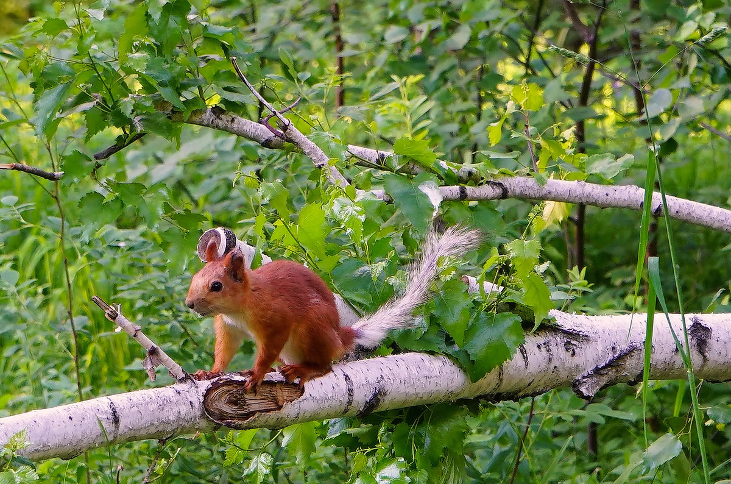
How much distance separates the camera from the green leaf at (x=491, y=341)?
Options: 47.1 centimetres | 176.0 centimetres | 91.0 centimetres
91.0 centimetres
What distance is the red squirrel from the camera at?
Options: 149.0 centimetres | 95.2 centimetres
95.2 centimetres
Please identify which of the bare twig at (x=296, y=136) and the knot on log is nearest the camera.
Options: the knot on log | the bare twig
the knot on log
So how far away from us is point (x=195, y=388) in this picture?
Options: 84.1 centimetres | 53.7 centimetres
84.1 centimetres
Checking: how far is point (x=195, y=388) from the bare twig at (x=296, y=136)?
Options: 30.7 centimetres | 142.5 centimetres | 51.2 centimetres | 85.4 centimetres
30.7 centimetres
